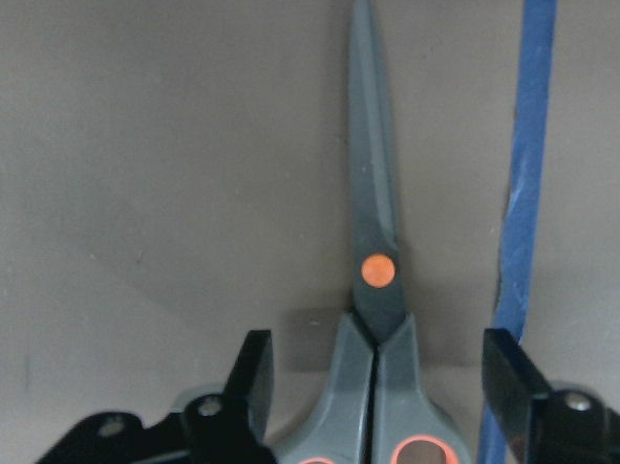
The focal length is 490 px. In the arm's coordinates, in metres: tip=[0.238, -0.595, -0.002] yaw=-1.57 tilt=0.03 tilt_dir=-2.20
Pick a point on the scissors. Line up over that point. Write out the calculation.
Scissors: pixel (373, 411)
Going straight down, the gripper lands at: (376, 387)
Gap right in the picture: about -0.002 m
Gap up in the picture: about -0.002 m
Picture right, in the arm's axes = (cos(yaw), sin(yaw)) = (cos(-1.57), sin(-1.57)) = (0.001, -1.000)
Picture up, in the arm's axes = (-sin(yaw), cos(yaw)) = (1.000, 0.001)
Move = gap right * picture right + gap up * picture up = -0.002 * (0.001, -1.000) + (-0.002) * (1.000, 0.001) = (-0.002, 0.002) m
New position = tip + move = (0.238, -0.595) + (-0.002, 0.002) = (0.236, -0.593) m
Distance to move = sqrt((-0.002)^2 + 0.002^2) = 0.003 m
Lined up to begin with (within 0.02 m)? 0.003 < 0.02, so yes
